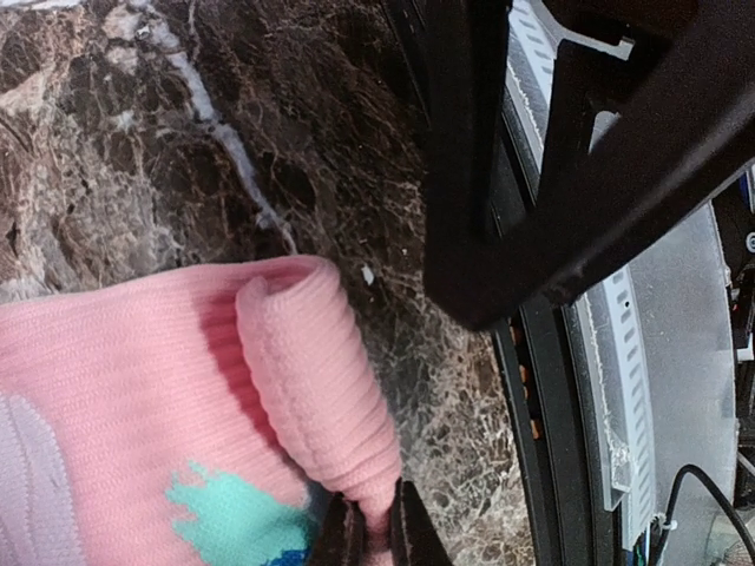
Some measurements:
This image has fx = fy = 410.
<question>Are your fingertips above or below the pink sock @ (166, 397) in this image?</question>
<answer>below</answer>
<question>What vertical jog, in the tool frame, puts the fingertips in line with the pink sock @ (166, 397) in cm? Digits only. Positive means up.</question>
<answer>3.7</answer>
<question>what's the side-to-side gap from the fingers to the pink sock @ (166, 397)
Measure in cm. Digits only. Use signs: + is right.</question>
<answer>-4.2</answer>
